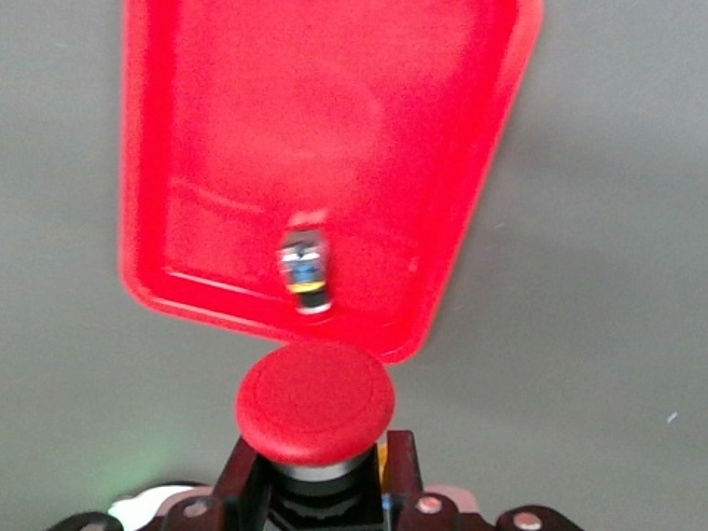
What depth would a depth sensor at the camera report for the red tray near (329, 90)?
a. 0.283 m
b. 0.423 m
b.
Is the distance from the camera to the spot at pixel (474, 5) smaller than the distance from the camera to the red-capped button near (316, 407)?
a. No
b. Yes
a.
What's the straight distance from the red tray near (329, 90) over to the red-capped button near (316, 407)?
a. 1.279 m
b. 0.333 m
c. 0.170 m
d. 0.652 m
b.
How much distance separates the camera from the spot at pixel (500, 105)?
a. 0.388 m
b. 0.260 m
a.
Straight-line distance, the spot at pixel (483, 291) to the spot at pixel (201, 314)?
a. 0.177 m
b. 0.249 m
b.
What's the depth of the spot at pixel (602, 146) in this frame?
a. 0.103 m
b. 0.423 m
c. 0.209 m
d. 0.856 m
b.
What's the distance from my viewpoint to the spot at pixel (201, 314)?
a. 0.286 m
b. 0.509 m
b.
